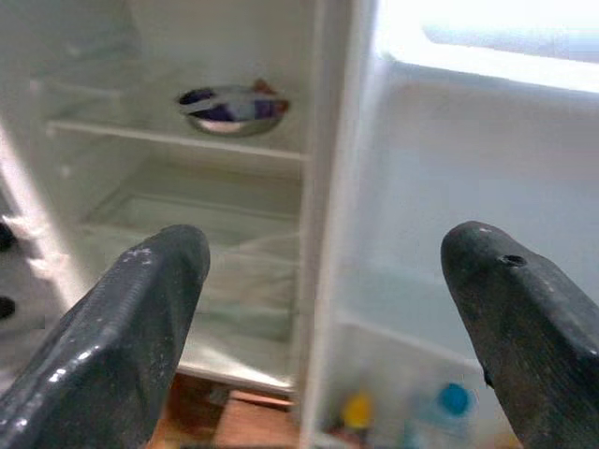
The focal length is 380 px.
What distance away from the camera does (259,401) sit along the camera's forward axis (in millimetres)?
684

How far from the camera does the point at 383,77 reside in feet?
0.66

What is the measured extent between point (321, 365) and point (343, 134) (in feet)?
0.79

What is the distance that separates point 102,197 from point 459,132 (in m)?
0.63

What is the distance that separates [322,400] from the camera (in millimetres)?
433

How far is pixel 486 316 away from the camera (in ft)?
0.26

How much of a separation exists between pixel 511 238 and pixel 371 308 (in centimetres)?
25.1

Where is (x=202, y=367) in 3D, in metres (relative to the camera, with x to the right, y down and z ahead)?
(-0.176, 0.256, 0.682)

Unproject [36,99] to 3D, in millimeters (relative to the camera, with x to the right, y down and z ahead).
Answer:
(-351, -167, 505)

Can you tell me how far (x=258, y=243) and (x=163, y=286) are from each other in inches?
21.12

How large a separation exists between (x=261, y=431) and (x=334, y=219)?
53.0cm

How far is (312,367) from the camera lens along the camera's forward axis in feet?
1.25

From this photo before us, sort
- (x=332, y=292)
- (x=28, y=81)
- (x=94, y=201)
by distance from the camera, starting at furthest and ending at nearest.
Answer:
(x=94, y=201) > (x=28, y=81) > (x=332, y=292)

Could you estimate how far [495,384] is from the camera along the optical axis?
0.255ft

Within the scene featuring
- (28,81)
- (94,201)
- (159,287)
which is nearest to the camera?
(159,287)

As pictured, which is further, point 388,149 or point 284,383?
point 284,383

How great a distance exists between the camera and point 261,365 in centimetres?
68.8

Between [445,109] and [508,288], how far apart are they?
0.16 m

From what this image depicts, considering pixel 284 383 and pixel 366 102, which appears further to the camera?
pixel 284 383

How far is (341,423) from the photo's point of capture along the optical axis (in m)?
0.47

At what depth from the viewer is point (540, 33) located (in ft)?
0.68

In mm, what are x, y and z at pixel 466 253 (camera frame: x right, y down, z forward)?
(40, 7, 90)

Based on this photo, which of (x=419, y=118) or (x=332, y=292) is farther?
(x=332, y=292)
